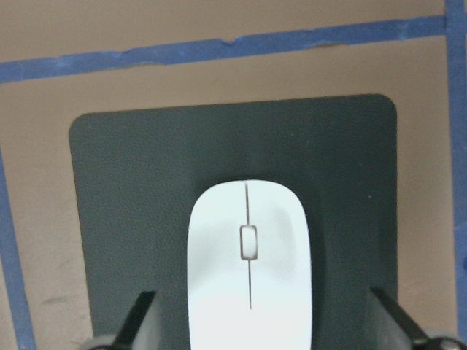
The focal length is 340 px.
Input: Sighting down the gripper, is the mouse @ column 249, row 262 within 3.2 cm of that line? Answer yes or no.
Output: yes
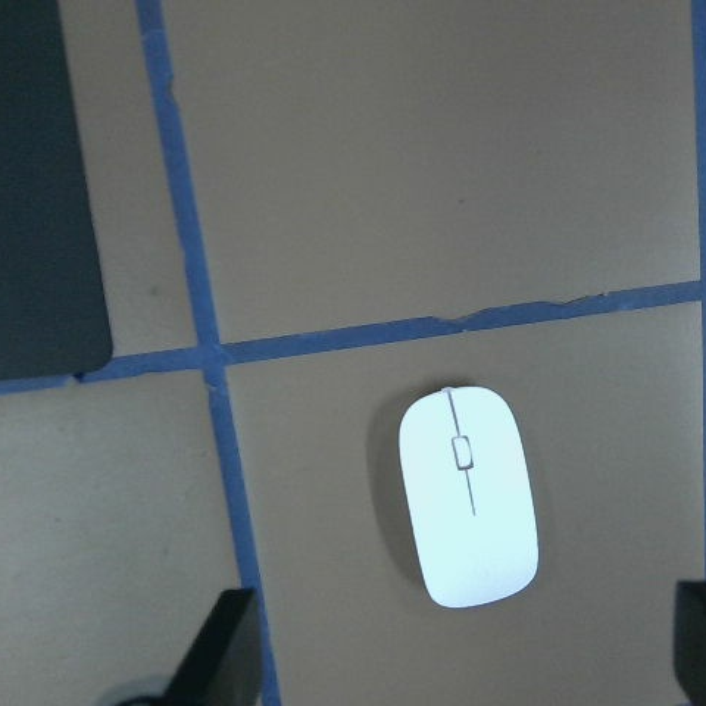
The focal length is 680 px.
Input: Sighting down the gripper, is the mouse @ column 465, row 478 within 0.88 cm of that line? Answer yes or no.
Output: no
